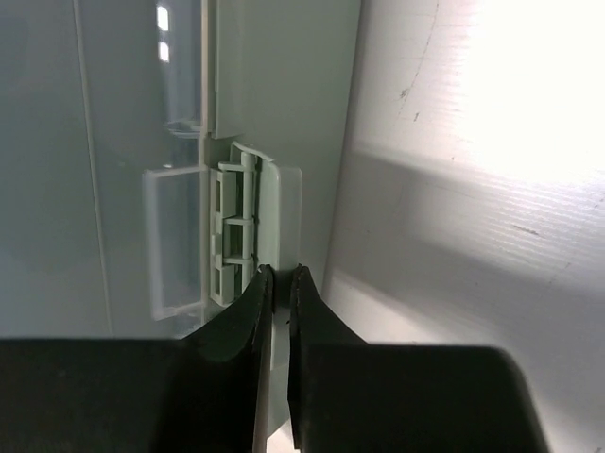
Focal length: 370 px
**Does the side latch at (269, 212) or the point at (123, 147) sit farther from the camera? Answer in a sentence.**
The point at (123, 147) is further away.

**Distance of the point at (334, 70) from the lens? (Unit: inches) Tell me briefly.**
Close to 7.8 in.

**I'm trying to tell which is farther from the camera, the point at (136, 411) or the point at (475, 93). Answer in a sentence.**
I'd go with the point at (475, 93).

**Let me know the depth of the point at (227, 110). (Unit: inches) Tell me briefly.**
Close to 5.8 in.

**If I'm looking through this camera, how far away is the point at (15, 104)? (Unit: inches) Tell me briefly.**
Somewhere near 5.6 in.

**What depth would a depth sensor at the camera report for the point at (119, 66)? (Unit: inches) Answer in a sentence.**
I'd estimate 6.2 in.

